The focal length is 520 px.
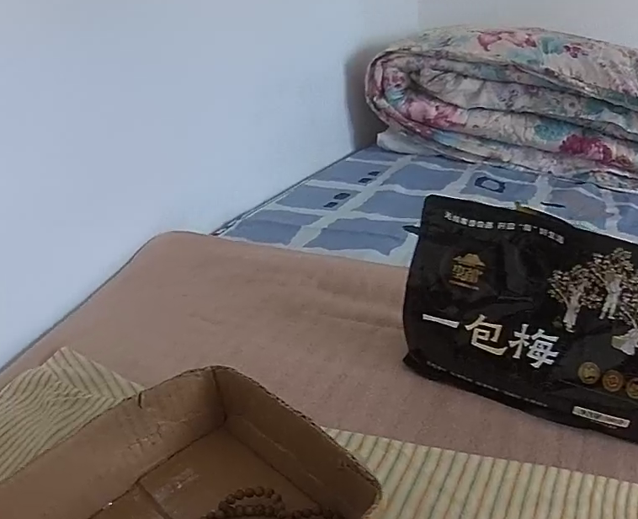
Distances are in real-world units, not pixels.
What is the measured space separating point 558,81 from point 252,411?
934mm

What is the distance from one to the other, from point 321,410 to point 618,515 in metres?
0.238

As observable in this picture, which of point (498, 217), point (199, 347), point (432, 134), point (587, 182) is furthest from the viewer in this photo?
point (432, 134)

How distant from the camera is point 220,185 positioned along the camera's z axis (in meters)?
0.817

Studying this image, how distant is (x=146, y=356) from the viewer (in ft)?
1.551

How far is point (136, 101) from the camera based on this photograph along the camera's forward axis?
0.628m

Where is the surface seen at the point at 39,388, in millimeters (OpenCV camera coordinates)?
(-267, 106, 433)

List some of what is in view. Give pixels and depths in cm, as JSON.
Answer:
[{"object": "box", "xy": [340, 480], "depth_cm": 27.6}]

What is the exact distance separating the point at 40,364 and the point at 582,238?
1.659ft

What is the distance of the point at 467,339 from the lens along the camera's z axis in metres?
0.397

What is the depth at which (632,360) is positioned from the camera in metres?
0.329

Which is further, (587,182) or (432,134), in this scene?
(432,134)

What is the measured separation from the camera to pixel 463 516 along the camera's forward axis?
0.290m

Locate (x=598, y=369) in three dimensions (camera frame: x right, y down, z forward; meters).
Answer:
(0.209, 0.072, 0.343)

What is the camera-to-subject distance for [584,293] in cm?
35.0

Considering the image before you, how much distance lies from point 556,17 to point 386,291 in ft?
3.992

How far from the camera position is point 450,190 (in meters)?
0.914

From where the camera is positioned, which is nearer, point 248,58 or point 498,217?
point 498,217
